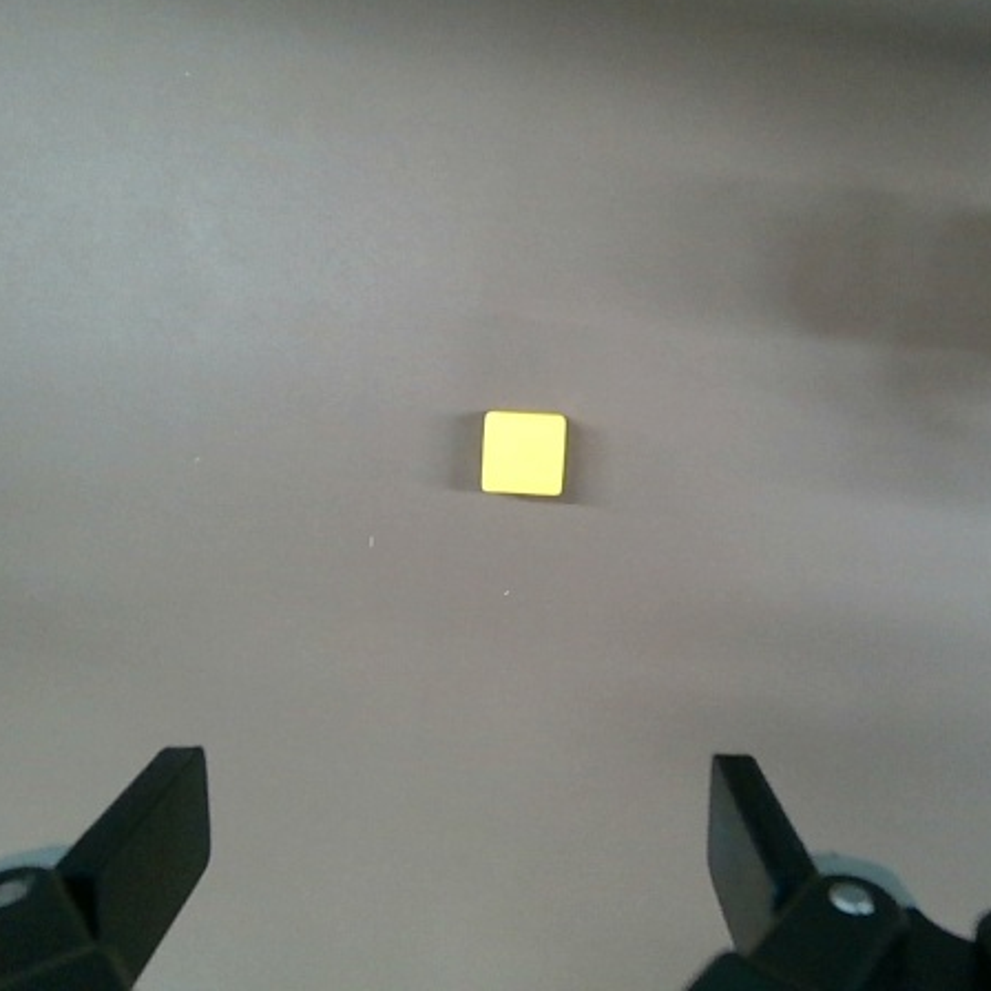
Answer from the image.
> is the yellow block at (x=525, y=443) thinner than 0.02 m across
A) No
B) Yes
A
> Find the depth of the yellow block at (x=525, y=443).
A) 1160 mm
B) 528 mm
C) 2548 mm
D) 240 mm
B
